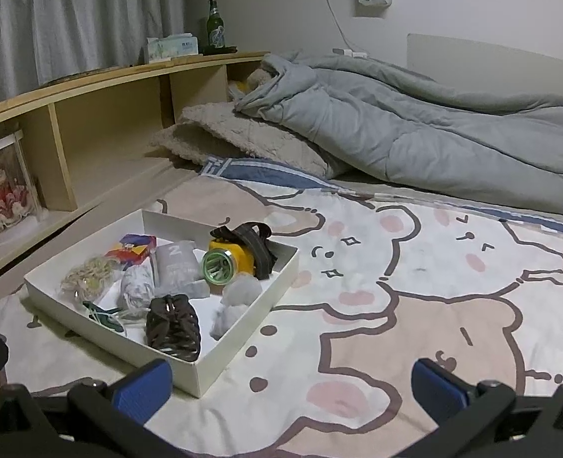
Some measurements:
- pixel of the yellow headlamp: [230, 263]
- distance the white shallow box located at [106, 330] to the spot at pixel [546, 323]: 0.56 m
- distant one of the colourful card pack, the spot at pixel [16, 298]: the colourful card pack
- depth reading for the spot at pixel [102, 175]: 0.96 m
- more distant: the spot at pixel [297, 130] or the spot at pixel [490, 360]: the spot at pixel [297, 130]
